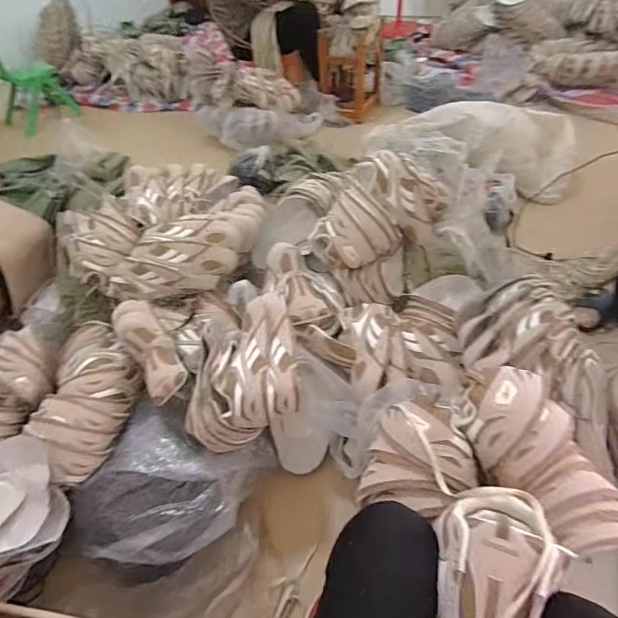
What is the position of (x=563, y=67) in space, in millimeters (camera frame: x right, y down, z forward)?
(1292, -1227, 2059)

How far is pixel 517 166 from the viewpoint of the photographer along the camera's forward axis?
1483mm

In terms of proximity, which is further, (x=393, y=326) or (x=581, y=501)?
(x=393, y=326)

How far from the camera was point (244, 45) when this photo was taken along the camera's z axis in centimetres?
208.3

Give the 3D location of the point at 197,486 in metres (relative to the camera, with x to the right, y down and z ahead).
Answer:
(-0.212, 0.337, 0.762)

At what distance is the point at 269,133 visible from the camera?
1.929 metres

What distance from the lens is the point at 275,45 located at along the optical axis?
199.5 centimetres

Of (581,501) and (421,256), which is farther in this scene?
(421,256)

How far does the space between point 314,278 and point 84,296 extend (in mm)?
611

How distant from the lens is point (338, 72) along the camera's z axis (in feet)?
6.912

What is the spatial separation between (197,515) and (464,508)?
473 millimetres

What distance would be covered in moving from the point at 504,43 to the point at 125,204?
2.182 meters

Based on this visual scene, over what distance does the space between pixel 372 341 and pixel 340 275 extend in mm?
246

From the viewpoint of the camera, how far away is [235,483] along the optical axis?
30.62 inches

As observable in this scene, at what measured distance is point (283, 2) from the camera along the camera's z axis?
6.051 ft

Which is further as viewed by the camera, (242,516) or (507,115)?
(507,115)

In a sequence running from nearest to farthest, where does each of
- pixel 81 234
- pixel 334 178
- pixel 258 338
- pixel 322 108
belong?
pixel 258 338 → pixel 81 234 → pixel 334 178 → pixel 322 108

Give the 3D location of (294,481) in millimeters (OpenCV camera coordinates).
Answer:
(-31, 369, 860)

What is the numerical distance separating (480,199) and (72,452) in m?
1.200

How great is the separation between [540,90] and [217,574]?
8.548 feet

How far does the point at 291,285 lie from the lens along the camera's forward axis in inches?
36.42

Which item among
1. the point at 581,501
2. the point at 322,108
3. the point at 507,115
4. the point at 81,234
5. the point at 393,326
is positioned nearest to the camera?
the point at 581,501

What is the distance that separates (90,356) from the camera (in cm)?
86.7
